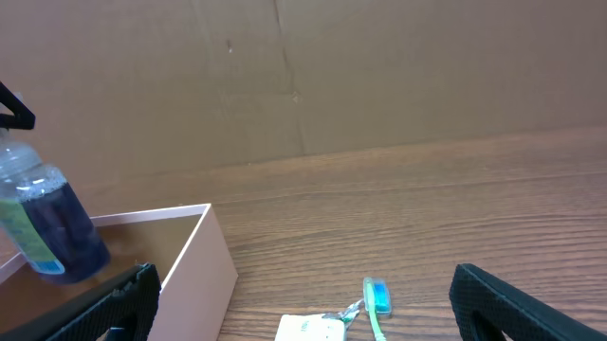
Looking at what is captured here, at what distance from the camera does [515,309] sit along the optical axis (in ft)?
0.217

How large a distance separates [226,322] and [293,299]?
0.231ft

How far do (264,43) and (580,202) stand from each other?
0.518 metres

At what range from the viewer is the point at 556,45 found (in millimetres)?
497

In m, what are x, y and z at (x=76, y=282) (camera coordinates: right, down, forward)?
(-0.217, 0.110, 0.295)

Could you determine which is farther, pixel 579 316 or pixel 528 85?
pixel 528 85

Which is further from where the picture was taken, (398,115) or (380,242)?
(398,115)

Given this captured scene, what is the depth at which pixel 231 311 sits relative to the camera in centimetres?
31.8

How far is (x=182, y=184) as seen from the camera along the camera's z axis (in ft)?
2.072

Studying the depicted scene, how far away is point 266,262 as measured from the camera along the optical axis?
375 millimetres

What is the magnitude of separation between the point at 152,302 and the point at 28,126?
0.260m

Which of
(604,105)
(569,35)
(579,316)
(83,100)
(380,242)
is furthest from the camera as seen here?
(83,100)

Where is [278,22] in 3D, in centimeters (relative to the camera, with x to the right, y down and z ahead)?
(-3.9, -25.6, 53.3)

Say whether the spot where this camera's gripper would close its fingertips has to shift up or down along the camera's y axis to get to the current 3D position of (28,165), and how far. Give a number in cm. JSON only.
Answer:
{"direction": "up", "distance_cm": 3.8}

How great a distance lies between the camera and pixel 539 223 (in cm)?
35.0

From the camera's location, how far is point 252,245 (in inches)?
16.15

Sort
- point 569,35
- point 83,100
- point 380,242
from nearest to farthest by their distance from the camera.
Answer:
point 380,242 → point 569,35 → point 83,100

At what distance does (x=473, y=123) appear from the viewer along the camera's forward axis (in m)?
0.572

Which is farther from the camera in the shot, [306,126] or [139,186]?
[139,186]

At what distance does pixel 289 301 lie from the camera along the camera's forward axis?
0.317 m

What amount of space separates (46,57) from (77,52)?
71 mm

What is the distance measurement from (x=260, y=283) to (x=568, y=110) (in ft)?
1.975

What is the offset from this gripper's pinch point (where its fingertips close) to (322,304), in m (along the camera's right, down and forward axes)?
(0.022, 0.100, 0.211)

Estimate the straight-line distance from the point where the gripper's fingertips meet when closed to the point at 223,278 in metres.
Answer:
0.251

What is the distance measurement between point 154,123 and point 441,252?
594 millimetres

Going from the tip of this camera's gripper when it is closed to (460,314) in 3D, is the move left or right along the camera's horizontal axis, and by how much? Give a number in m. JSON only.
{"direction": "right", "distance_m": 0.047}

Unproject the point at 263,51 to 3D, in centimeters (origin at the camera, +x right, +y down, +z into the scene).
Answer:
(-6.8, -21.4, 55.9)
